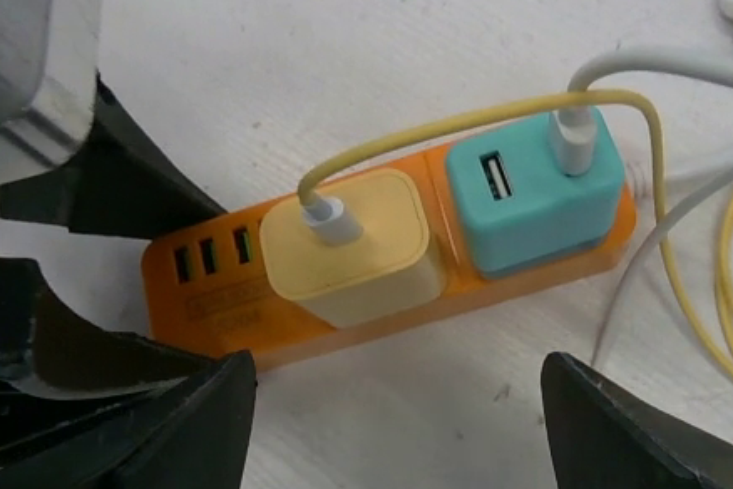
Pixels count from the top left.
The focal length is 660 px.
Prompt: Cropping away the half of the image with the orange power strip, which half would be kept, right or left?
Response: right

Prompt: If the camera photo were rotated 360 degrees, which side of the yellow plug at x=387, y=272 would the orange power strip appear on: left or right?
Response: left

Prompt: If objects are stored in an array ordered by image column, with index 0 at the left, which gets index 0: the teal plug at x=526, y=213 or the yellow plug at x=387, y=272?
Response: the yellow plug

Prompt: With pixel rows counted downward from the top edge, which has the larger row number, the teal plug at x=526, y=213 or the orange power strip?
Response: the orange power strip

